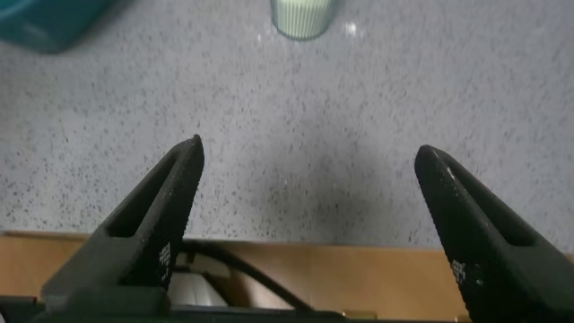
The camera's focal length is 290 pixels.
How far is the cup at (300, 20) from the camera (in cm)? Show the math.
Physical size ≈ 6.7 cm
Opposite edges: (272, 20), (331, 20)
Apparent size = 331 - 272 = 59 px
Distance = focal length × physical size / apparent size = 290 × 6.7 / 59 = 32.9 cm
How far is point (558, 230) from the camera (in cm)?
28.0
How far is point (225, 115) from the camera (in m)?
0.31
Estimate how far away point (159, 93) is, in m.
0.32
